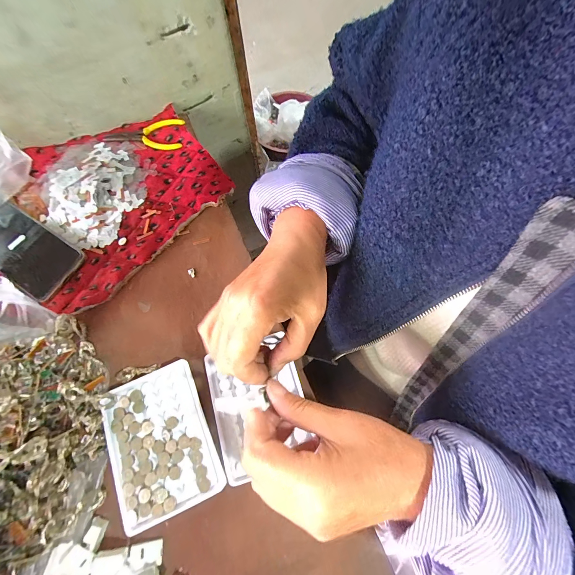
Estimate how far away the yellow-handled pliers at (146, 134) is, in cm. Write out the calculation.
Edges: (105, 141), (179, 141)
Actual size parallel to the image plane ≈ 11.3 cm
Size in the image = 179 - 105 = 74 px
Focal length ≈ 280 px
Depth = focal length × actual size / size in the image = 280 × 11.3 / 74 = 42.8 cm
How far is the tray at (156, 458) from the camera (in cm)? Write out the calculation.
Edges: (131, 380), (175, 516)
Actual size parallel to the image plane ≈ 14.4 cm
Size in the image = √((175 - 131)² + (516 - 380)²) = 143 px
Depth = focal length × actual size / size in the image = 280 × 14.4 / 143 = 28.2 cm
